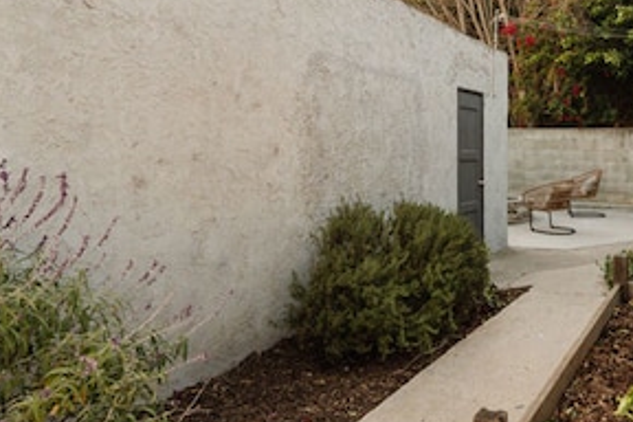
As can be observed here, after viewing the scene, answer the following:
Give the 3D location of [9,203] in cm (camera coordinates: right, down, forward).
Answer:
(-140, -5, 325)

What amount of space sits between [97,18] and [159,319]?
5.88 feet

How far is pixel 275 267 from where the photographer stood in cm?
485

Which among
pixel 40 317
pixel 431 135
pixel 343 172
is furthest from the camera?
pixel 431 135

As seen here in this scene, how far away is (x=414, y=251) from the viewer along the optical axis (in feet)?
16.1

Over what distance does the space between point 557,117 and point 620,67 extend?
1913 mm

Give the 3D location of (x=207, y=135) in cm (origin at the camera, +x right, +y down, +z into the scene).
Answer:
(-67, -51, 421)

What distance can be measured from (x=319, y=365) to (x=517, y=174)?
35.0 feet

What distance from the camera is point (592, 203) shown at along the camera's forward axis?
12949 millimetres

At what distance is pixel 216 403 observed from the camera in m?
4.11

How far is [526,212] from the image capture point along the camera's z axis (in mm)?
11183

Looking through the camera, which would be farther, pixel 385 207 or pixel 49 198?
pixel 385 207

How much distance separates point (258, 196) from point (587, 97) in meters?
11.5

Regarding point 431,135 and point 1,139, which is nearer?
point 1,139

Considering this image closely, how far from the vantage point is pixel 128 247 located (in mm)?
3781

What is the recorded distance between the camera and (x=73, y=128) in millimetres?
3464

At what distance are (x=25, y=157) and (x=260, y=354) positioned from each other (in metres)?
2.22

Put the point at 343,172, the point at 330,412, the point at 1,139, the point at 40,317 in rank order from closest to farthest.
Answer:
the point at 40,317 → the point at 1,139 → the point at 330,412 → the point at 343,172

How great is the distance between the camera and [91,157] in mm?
3557

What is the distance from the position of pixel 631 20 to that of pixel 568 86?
2039 millimetres

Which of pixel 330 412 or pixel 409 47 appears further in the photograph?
pixel 409 47

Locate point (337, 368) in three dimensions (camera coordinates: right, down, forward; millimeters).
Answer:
(189, 1135, 4599)

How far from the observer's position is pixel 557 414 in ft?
8.69
